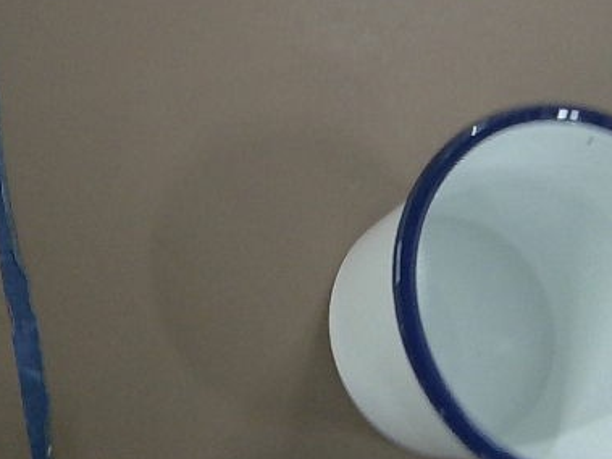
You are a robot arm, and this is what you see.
the spot at (367, 141) to the spot at (136, 330) straight line (inches): 5.0
nearer to lens (the spot at (268, 458) / the spot at (364, 41)): spot at (268, 458)
real distance the spot at (465, 29) to the spot at (115, 453) (inches): 9.4
far object the spot at (465, 29) vs the spot at (136, 330): spot at (465, 29)
depth reading for the spot at (139, 202) (inches): 11.7
the spot at (367, 141)/the spot at (115, 453) farther from lens: spot at (367, 141)
straight-line distance the spot at (139, 202) to the spot at (268, 458) (inches): 4.4
